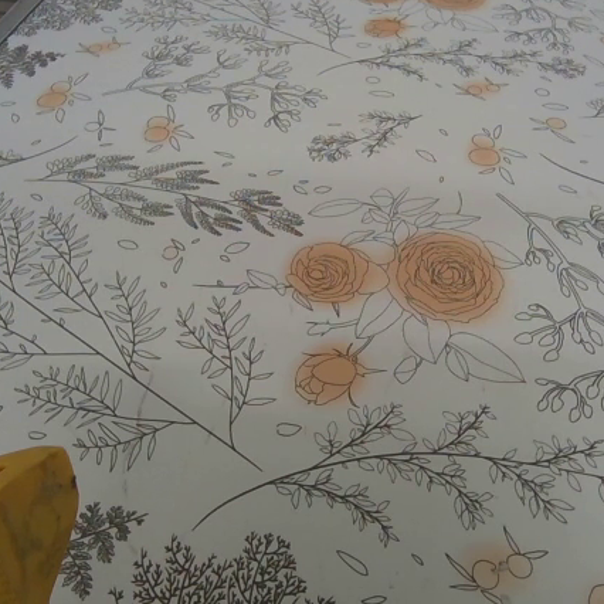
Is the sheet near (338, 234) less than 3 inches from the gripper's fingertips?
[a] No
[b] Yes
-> a
